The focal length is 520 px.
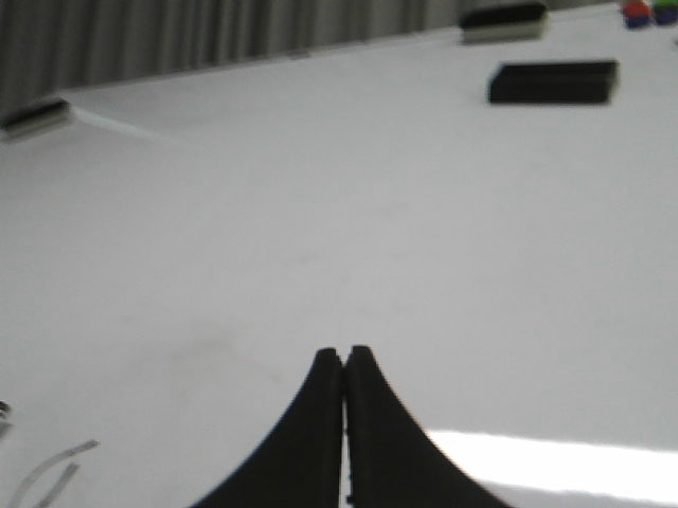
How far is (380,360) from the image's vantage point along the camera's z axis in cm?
35.0

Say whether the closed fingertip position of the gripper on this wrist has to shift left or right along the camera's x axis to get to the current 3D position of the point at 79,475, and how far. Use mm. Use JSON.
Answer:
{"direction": "left", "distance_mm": 168}

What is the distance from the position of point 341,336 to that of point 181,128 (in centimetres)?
53.9

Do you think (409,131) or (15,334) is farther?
(409,131)

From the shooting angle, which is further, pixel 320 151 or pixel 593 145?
pixel 320 151

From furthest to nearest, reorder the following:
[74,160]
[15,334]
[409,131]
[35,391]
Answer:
1. [74,160]
2. [409,131]
3. [15,334]
4. [35,391]

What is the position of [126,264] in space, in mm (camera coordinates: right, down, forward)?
(-211, 20, 509)

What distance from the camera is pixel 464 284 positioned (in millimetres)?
380

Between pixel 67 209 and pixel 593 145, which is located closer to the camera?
pixel 593 145

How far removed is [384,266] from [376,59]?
0.533m

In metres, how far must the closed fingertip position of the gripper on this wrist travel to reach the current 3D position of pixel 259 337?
0.284

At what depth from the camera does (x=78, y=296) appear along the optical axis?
19.19 inches

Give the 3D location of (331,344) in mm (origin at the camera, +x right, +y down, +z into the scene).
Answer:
(-9, 72, 370)

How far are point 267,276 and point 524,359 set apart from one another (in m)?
0.220

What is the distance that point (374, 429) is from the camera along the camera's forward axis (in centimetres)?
8.0

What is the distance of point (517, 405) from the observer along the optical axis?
11.73 inches

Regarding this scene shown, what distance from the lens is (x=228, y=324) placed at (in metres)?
0.410

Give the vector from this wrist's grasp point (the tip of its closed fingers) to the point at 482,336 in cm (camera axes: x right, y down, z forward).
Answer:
(9.1, 2.9, 22.4)

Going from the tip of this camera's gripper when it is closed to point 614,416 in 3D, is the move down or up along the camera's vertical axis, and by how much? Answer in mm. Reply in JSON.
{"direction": "down", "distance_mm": 61}

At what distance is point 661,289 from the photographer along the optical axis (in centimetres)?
33.2

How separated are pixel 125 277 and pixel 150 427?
0.185 m

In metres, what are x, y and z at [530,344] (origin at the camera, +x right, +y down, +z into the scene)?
(0.117, 0.063, 0.326)

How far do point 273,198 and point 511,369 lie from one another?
0.311 m

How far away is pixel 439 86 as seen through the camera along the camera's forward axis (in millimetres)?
681

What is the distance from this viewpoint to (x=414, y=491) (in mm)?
64

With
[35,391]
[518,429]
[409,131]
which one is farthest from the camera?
[409,131]

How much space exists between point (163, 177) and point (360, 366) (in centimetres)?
60.9
